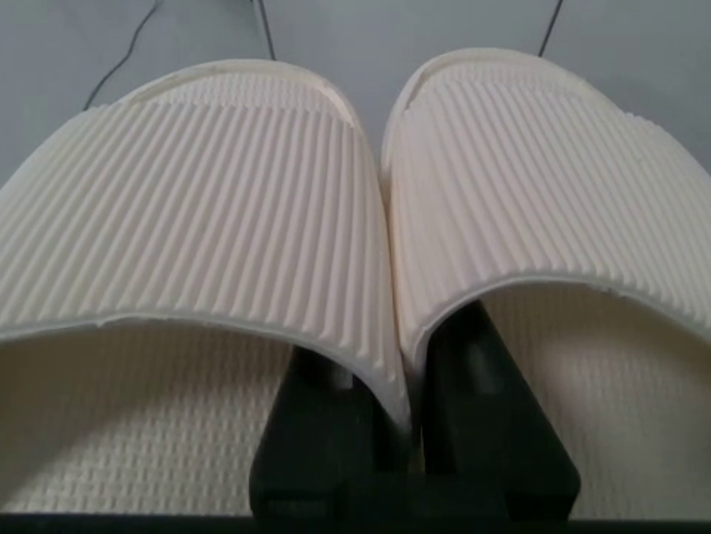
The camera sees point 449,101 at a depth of 14.1 cm.
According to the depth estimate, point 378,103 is 43.1 cm from the camera.
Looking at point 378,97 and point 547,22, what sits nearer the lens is point 547,22.
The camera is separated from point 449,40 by 31.3 cm.
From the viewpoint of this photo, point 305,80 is 17.4 cm away.
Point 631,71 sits 22.9 cm from the camera.
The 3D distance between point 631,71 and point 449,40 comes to 12.4 cm.
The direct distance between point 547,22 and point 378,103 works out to 19.9 cm.
